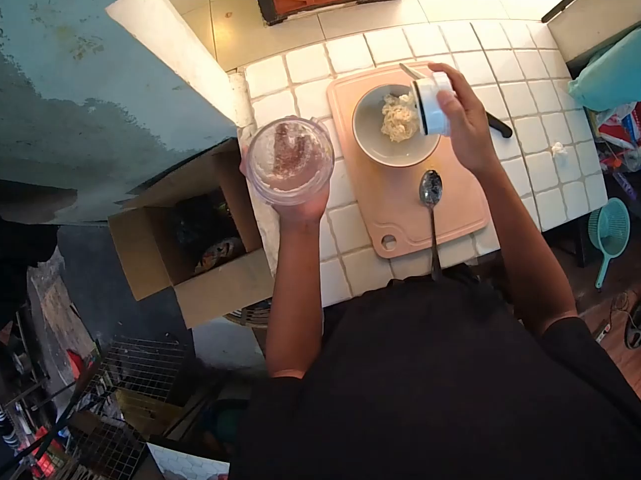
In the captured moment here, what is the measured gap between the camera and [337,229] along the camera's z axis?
1.783 feet

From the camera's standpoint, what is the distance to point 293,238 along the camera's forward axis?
413mm

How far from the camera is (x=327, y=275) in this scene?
55.5cm

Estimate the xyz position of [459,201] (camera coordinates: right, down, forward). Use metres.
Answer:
(0.249, -0.071, 0.512)

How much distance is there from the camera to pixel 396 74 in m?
0.50

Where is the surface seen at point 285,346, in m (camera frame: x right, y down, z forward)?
(-0.049, 0.143, 0.393)

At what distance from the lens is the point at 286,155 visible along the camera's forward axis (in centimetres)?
40.9

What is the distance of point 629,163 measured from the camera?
0.52 metres

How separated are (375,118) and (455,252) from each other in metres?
0.29

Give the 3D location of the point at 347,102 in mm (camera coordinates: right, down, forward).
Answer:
(43, -250, 517)

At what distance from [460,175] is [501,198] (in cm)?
18.4

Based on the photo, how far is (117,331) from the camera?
5.189ft

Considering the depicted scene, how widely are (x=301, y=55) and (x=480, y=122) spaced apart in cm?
38.3

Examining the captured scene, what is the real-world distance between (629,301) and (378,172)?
2.48 meters

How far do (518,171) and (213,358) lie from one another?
1660 millimetres

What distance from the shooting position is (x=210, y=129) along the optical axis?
55.6 centimetres

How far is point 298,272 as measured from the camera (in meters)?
0.41

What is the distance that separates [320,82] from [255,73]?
13.7 centimetres
